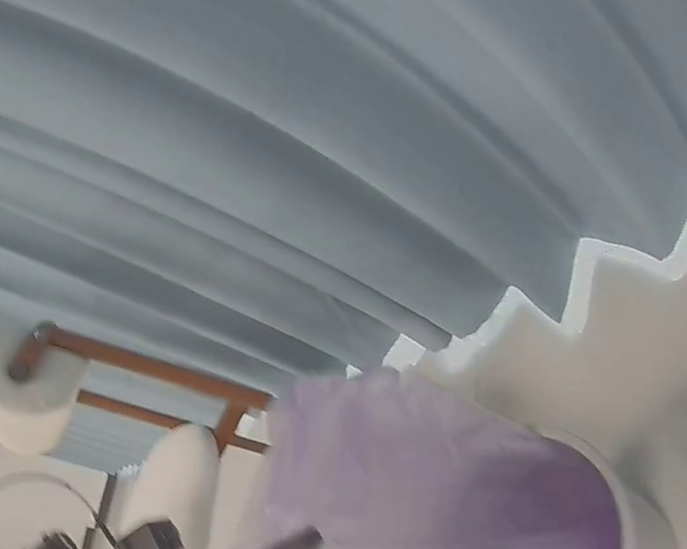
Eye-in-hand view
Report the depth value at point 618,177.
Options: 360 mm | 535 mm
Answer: 535 mm
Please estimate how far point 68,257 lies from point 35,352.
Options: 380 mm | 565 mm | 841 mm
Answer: 380 mm
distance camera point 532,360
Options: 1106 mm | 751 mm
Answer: 751 mm
